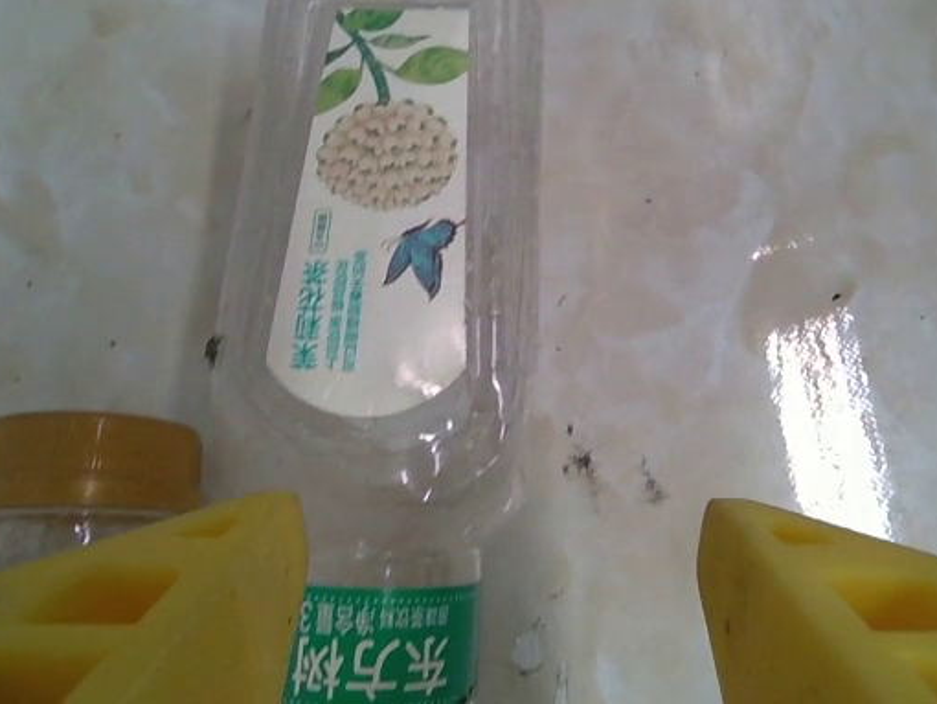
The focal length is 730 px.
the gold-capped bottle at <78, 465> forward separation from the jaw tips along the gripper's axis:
2.7 centimetres
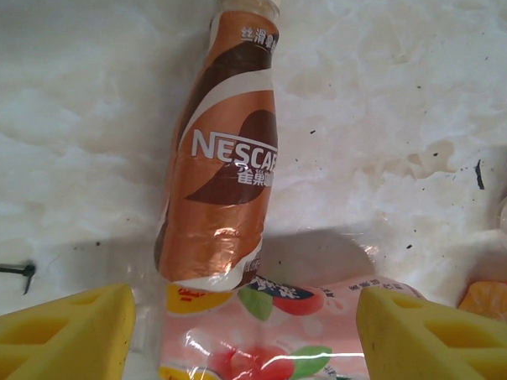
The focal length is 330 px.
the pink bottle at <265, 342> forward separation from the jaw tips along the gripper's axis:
4.7 centimetres
